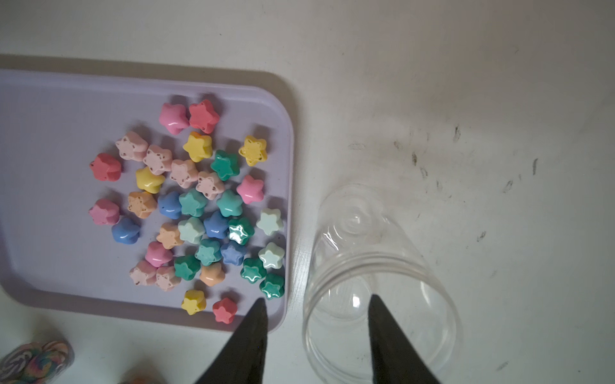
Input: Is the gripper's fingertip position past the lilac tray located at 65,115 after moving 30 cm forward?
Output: yep
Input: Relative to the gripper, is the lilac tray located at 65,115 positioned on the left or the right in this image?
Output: left
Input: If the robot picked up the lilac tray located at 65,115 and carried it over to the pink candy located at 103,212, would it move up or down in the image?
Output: down
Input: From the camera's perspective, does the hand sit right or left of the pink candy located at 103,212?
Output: right
